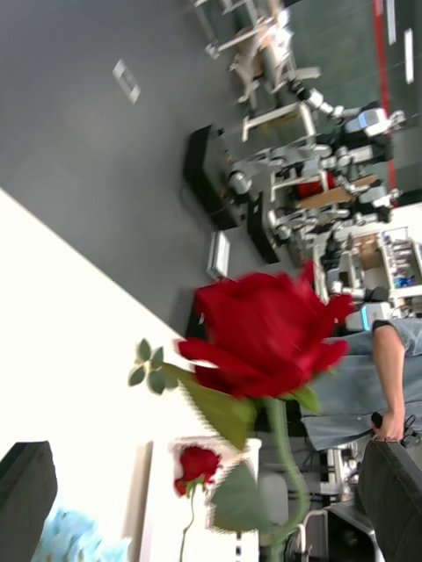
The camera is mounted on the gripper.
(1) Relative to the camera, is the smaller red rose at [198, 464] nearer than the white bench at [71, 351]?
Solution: No.
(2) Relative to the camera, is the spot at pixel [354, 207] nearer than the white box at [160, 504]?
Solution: No.
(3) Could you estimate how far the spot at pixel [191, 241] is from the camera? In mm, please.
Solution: 2640 millimetres.
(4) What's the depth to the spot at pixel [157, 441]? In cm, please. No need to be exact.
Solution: 64 centimetres.
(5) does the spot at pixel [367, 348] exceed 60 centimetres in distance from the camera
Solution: Yes.
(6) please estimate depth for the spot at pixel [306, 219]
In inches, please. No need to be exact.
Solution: 160 inches.
